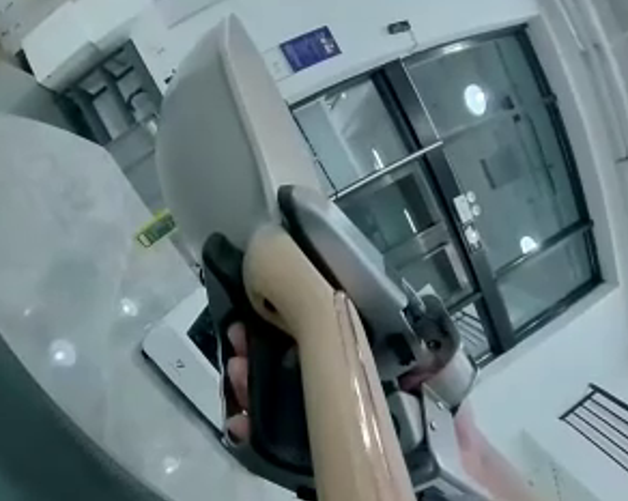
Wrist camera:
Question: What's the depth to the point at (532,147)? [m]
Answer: Approximately 3.283 m

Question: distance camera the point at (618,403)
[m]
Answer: Approximately 2.603 m

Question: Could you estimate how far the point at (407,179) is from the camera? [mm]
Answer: Approximately 3181 mm

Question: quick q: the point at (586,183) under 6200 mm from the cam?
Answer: Yes

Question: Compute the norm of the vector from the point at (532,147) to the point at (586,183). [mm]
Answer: Approximately 815 mm

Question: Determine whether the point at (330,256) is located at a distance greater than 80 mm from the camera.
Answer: Yes

